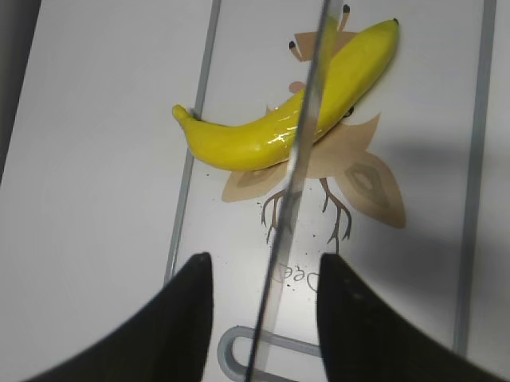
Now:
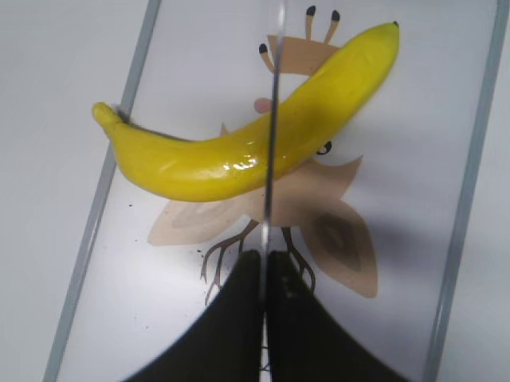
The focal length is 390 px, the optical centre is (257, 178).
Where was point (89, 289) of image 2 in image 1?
[185, 237]
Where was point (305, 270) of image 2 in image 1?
[342, 210]
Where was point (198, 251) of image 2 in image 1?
[258, 203]
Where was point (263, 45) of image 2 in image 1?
[291, 42]
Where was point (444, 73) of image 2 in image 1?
[447, 33]
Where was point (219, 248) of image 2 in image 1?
[273, 200]
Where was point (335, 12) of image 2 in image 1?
[345, 6]
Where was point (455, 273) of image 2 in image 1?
[480, 202]
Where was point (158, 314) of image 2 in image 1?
[233, 253]
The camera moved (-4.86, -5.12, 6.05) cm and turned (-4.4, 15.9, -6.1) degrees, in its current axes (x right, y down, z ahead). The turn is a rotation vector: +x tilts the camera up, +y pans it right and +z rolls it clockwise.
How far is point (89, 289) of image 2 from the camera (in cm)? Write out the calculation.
Match in image 1: (185, 237)
Lens distortion: small
With the camera's turn undone = (185, 237) rotated by (4.4, -15.9, 6.1) degrees = (60, 196)
Disparity in y = 196 - 289 = -93 px
Pixels from centre = 196 - 178 = 18 px
Depth = (focal length * move down - pixels from centre * move ahead) / disparity = (390 * (-5.12) - 18 * 6.05) / (-93) = (-1996.8 - 108.9) / (-93) = -2105.7 / (-93) = 22.6 cm
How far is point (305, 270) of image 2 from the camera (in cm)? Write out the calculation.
Match in image 1: (342, 210)
Lens distortion: small
With the camera's turn undone = (342, 210) rotated by (4.4, -15.9, 6.1) degrees = (230, 182)
Disparity in y = 182 - 270 = -88 px
Pixels from centre = 182 - 178 = 4 px
Depth = (focal length * move down - pixels from centre * move ahead) / disparity = (390 * (-5.12) - 4 * 6.05) / (-88) = (-1996.8 - 24.2) / (-88) = -2021 / (-88) = 23.0 cm
